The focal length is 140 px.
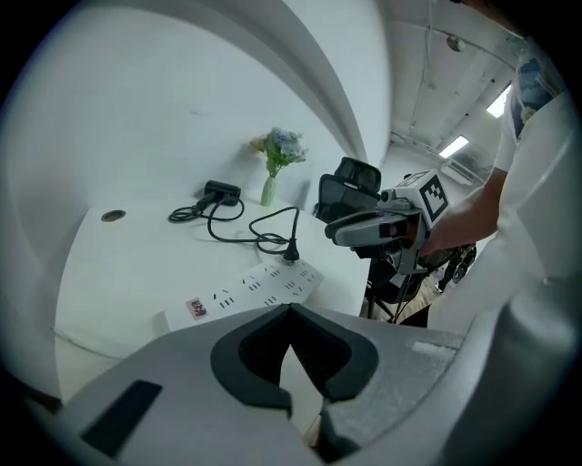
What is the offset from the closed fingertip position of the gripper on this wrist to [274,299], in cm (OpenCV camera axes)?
(-3.0, 3.5, 5.9)

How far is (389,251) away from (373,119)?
213.5cm

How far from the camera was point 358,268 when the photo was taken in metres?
0.37

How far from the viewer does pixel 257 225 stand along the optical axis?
0.41 metres

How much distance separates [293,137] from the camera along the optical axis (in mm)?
436

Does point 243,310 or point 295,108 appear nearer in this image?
point 243,310

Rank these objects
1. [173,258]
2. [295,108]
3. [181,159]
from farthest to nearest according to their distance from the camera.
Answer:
1. [295,108]
2. [181,159]
3. [173,258]

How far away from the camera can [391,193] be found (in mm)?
195

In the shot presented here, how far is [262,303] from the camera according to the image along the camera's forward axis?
0.16m

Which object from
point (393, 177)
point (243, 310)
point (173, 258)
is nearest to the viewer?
point (243, 310)

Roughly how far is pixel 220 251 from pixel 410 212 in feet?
1.09

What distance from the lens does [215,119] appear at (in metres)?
0.37

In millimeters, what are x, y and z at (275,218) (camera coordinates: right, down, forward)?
(-59, -50, 505)

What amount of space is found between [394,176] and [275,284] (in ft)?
17.43

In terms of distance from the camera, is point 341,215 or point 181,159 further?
point 341,215

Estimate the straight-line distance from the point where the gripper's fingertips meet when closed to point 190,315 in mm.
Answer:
117

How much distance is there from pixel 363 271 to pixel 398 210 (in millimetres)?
245

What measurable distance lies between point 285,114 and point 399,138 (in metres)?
4.87

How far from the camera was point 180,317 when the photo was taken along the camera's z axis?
10.4 centimetres

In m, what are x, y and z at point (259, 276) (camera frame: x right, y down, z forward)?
(-0.047, 0.066, 0.197)

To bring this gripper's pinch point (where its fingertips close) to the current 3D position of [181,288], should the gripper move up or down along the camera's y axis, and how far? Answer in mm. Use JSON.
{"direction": "down", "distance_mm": 27}

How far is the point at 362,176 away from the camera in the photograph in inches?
33.68

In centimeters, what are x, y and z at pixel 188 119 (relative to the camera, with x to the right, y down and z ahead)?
(-32.4, -35.8, 30.0)

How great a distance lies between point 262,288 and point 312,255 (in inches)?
8.06

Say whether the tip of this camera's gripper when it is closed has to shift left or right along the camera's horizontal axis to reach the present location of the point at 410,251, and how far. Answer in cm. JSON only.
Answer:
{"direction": "right", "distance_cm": 18.1}

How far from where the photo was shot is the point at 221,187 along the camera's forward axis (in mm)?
437
